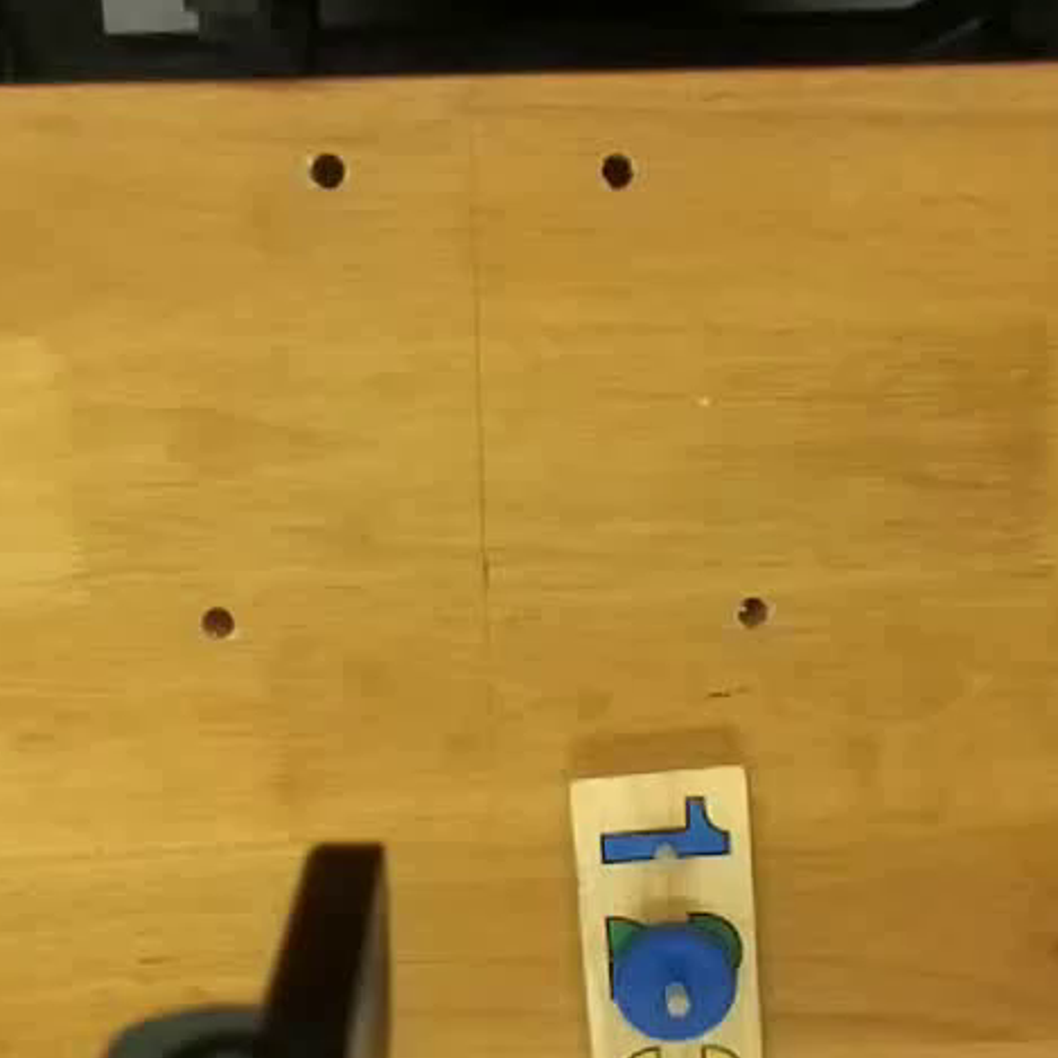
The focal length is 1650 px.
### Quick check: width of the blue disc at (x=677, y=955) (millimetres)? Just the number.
39

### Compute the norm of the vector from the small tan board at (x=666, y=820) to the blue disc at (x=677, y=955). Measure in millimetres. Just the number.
43

